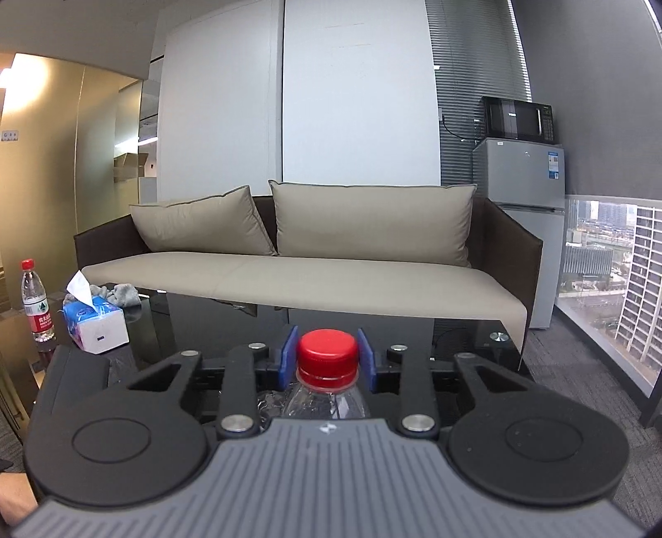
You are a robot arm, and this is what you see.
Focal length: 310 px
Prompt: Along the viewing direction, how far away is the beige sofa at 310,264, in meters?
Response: 1.373 m from the camera.

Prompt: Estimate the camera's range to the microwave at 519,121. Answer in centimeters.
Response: Depth: 138.8 cm.

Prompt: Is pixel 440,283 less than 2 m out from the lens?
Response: yes

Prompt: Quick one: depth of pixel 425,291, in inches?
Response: Roughly 40.1 in from the viewpoint.

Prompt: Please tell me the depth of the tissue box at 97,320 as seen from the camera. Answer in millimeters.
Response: About 461 mm from the camera.

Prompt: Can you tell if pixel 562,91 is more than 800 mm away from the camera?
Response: yes

